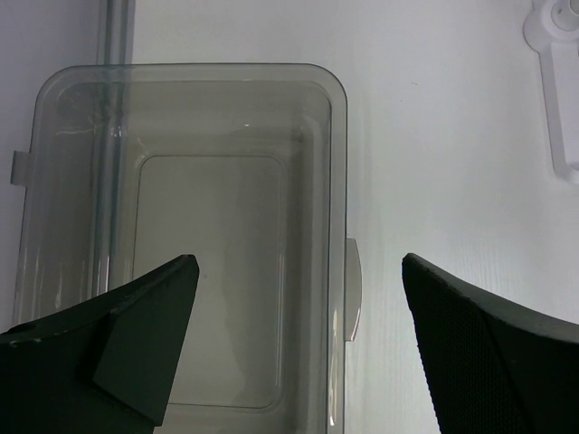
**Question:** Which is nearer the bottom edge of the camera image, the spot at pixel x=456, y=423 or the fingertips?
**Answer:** The spot at pixel x=456, y=423

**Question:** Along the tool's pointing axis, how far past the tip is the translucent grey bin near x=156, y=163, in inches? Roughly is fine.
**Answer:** Approx. 10 inches

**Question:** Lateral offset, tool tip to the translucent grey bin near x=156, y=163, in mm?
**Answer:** Left 171 millimetres

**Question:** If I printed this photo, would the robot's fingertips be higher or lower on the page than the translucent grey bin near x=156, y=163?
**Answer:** Lower

